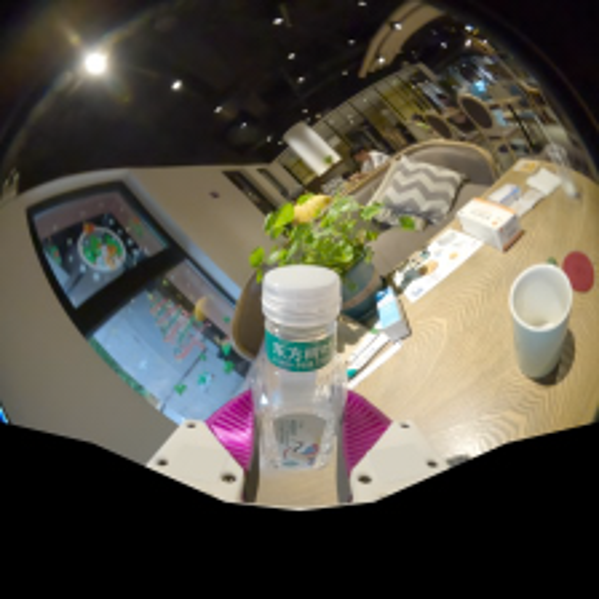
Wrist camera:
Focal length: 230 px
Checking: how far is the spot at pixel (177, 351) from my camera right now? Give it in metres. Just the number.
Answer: 1.147
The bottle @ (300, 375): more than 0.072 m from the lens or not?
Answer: Yes.
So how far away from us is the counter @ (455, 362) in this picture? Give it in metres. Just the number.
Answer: 0.257
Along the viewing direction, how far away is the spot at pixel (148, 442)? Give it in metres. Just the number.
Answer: 0.546
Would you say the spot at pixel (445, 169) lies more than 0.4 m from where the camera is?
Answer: Yes.
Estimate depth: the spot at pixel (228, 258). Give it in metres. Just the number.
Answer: 1.955
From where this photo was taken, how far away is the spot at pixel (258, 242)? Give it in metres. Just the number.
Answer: 2.654
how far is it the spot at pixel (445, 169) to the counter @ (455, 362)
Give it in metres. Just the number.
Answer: 1.238
